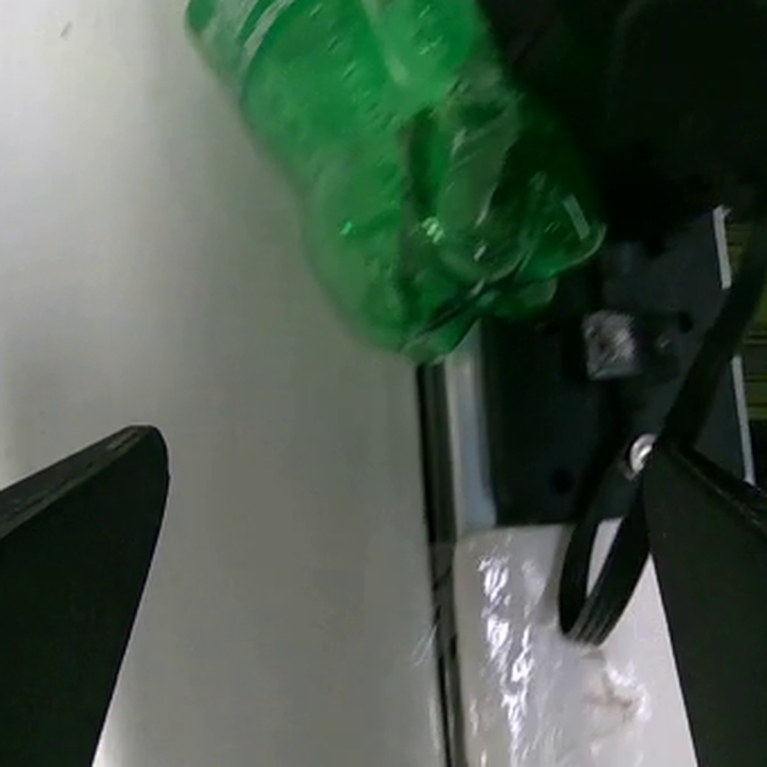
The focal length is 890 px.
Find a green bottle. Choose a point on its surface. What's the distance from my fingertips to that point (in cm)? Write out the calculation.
Where the fingertips would meet: pixel (400, 460), depth ~ 14.9 cm
Green bottle: pixel (334, 14), depth ~ 17.4 cm
Forward = object depth - fingertip depth = 17.4 - 14.9 = 2.5 cm
Right of the fingertips ~ -1.4 cm
Down from the fingertips ~ -8.5 cm
Straight-line distance = sqrt(forward**2 + right**2 + down**2) = sqrt(2.5**2 + (-1.4)**2 + (-8.5)**2) = 9.0 cm
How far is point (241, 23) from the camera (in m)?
0.18
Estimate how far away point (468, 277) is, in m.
0.17
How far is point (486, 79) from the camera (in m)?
0.17
